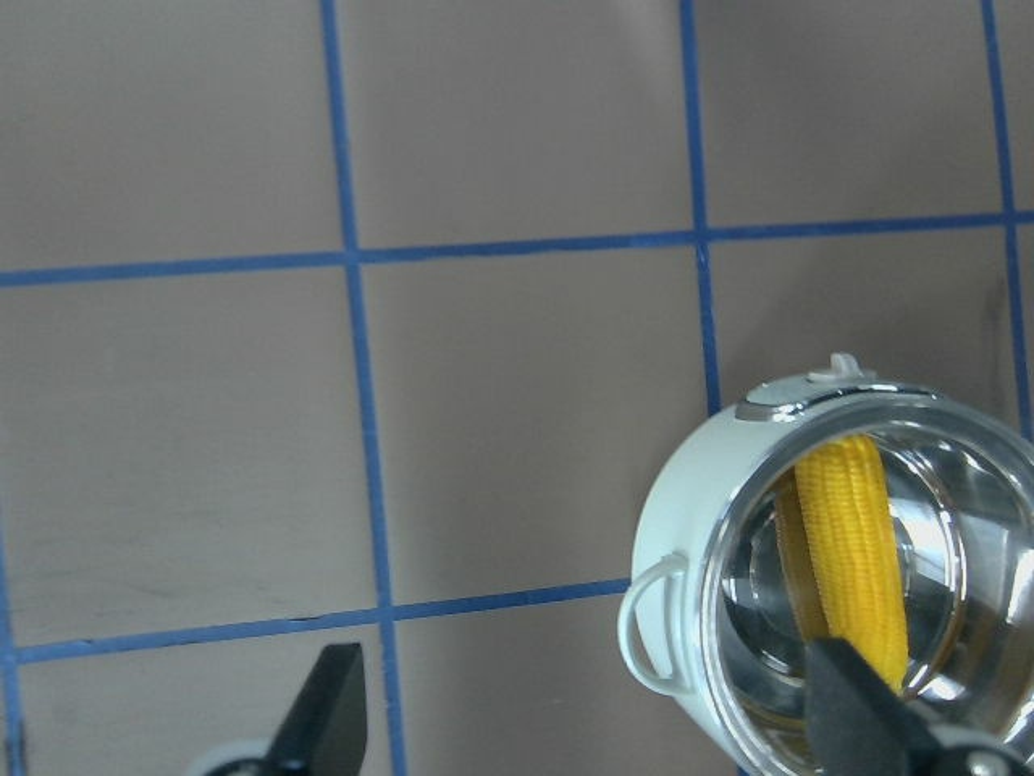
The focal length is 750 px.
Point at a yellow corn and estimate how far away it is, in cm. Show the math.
Position in the image: (842, 484)
Edges: (815, 574), (896, 560)
Size in the image = sqrt((896 - 815)^2 + (574 - 560)^2) = 82 px
True size ≈ 4.7 cm
Distance from the camera = focal length * true size / size in the image = 750 * 4.7 / 82 = 43.0 cm
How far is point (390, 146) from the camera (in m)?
0.507
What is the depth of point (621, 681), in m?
0.522
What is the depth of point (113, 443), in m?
0.485
